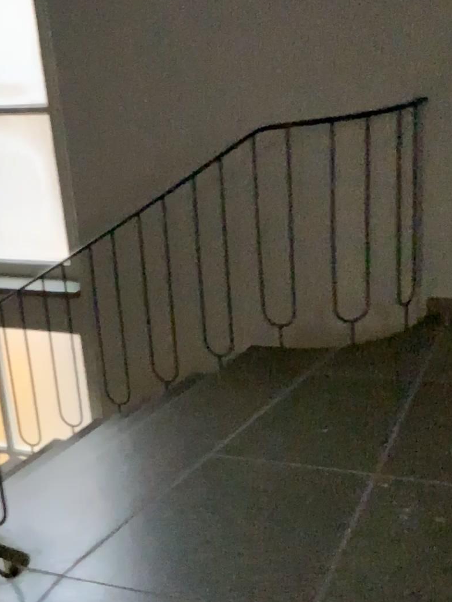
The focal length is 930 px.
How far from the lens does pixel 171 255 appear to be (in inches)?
174

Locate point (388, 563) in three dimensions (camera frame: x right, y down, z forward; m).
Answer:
(0.41, 0.67, 2.36)

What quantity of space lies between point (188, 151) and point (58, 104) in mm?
692

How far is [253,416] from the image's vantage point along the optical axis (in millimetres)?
3258

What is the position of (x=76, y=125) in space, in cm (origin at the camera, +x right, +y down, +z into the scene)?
(-72, -84, 442)

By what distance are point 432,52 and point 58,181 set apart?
74.1 inches

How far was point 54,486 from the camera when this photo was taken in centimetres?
299

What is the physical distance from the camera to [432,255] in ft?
13.1

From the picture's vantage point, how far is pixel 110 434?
3.36m

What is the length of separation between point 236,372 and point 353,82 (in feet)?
4.24

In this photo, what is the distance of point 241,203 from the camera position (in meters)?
4.22

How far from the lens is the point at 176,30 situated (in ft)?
13.4

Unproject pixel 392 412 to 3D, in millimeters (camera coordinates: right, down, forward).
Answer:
(574, 384, 3204)

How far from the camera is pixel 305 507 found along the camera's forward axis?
105 inches

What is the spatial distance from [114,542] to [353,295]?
1936 millimetres

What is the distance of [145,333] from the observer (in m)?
4.51
